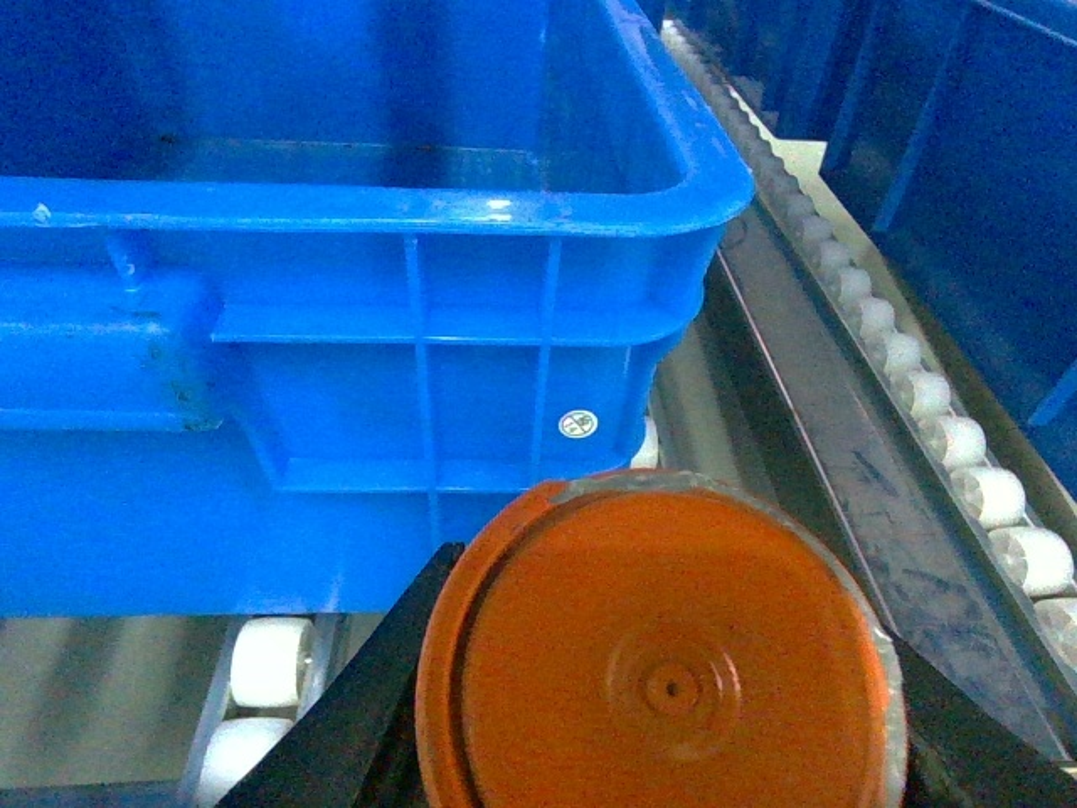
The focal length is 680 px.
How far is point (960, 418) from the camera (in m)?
0.357
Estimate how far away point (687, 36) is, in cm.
79.8
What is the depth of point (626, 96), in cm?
20.8
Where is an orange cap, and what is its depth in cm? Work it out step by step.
Pixel: (655, 648)
Edges: (424, 638), (889, 638)
Apparent span = 889 - 424 = 465 px
Actual span ~ 4.5 cm
Distance from the camera = focal length * actual span / apparent span = 680 * 4.5 / 465 = 6.6 cm
